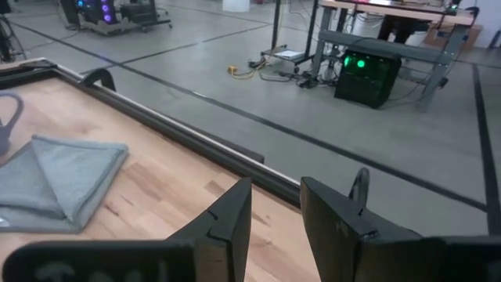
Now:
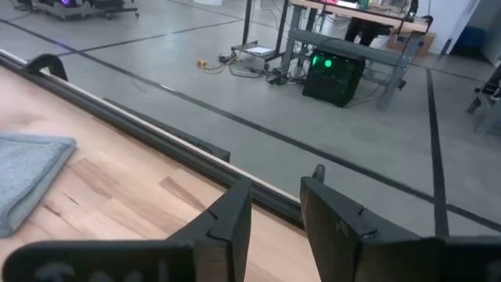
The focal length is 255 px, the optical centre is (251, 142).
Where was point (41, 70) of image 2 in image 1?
[94, 83]
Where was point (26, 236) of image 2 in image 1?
[91, 233]
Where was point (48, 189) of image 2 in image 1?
[107, 190]
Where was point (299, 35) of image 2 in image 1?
[329, 37]
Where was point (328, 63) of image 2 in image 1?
[361, 63]
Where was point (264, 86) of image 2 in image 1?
[294, 90]
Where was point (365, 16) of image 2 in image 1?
[399, 13]
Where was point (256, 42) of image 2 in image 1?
[285, 46]
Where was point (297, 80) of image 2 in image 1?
[328, 82]
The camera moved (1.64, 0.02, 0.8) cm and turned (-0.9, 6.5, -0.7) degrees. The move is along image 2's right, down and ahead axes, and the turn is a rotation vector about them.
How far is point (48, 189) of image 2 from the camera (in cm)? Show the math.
In image 1: (107, 190)
Lens distortion: small
Without the rotation = (107, 190) rotated by (0.9, -6.5, 0.7) degrees = (66, 187)
Parallax in x = 66 - 48 = 18 px
Pixels from centre = 66 - 251 = -185 px
Depth = (focal length * move right - pixels from centre * move ahead) / parallax = (255 * 1.64 - (-185) * 0.8) / 18 = (418.2 - (-148)) / 18 = 566.2 / 18 = 31.5 cm
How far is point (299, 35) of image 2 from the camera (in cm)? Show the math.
In image 1: (329, 37)
Lens distortion: small
Without the rotation = (329, 37) rotated by (0.9, -6.5, 0.7) degrees = (300, 36)
Parallax in x = 300 - 299 = 1 px, too small to triangulate
Depth by eye ≈ 258.1 cm
